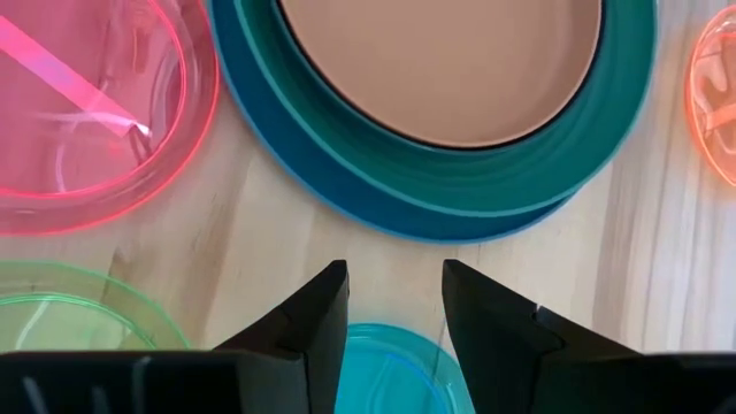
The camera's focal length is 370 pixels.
**Estimate how far from the lens the cyan plate at (x=385, y=368) is. [centimeters] Reply in plain English.**
The depth is 21.4 cm.

**In the gripper frame, where vertically is the cyan plate at (x=385, y=368) compared with the gripper's line of pointing? [centimeters] Reply in plain English.**
Roughly 10.5 cm down.

